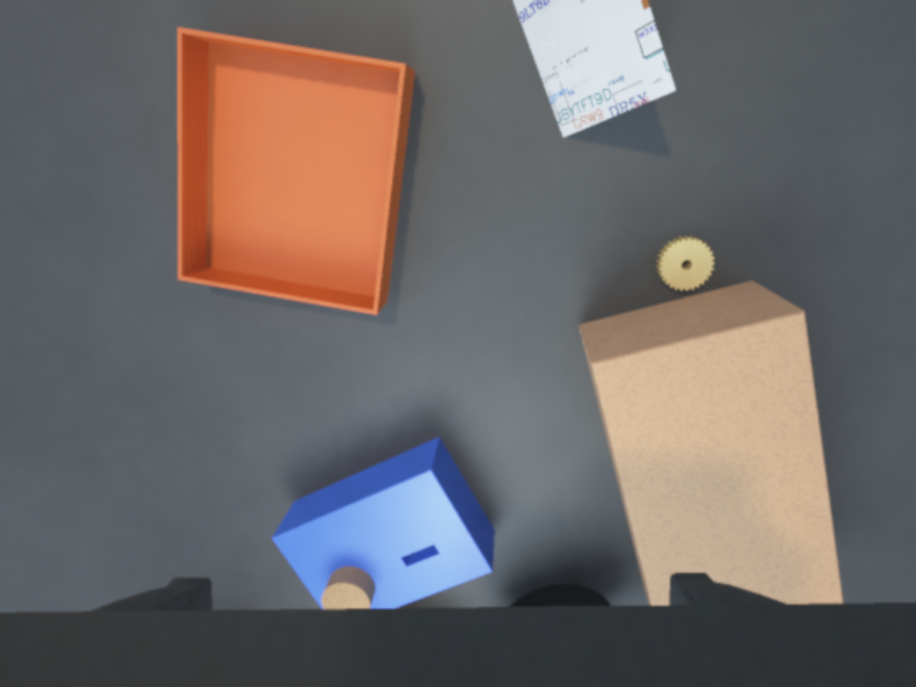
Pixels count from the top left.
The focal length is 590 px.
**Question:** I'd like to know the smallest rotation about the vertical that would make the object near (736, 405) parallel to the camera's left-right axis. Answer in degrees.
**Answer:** 73

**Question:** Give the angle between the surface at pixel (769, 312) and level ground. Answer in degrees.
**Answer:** 89

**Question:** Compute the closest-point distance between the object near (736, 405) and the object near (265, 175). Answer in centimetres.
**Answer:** 11

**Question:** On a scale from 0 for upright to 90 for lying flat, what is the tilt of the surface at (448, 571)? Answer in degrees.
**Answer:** 90

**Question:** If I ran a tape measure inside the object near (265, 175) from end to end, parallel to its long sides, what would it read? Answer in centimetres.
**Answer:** 12

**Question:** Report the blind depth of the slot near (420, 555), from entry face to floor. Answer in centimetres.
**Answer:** 1

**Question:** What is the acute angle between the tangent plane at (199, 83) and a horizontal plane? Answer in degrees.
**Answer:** 90

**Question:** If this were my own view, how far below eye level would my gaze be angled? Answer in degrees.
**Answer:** 70

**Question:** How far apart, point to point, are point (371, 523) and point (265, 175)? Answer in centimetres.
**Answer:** 20

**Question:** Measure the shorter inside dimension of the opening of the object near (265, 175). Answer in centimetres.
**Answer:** 10

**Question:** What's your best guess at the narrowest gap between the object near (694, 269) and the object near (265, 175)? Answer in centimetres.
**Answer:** 14

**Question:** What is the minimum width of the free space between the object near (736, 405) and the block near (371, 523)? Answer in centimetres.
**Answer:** 8

